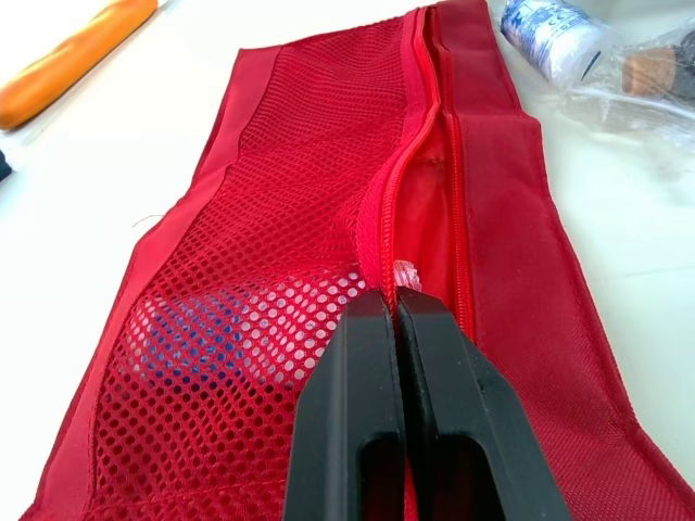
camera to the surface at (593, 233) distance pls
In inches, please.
5.6 in
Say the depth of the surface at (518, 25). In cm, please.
20.6 cm
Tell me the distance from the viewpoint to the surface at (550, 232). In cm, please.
14.2 cm
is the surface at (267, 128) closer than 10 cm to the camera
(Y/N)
N
